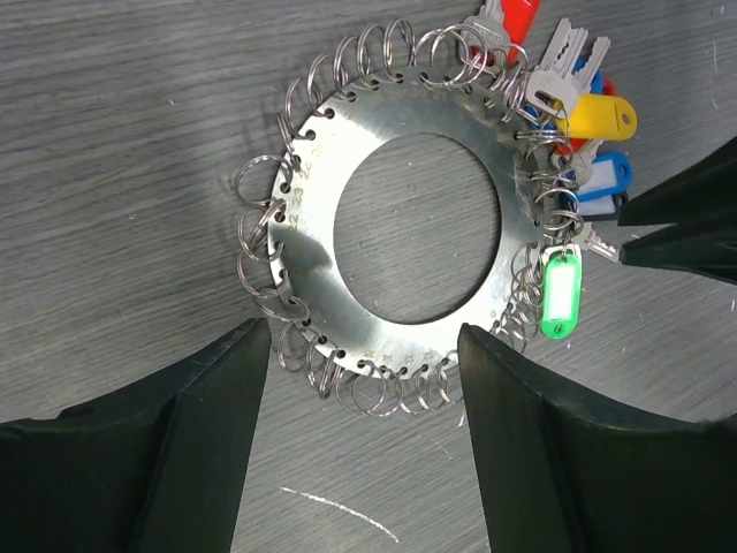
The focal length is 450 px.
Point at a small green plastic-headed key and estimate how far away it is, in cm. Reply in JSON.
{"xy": [564, 270], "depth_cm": 23.9}
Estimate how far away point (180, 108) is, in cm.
15.8
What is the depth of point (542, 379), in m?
0.094
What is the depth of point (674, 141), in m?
0.262
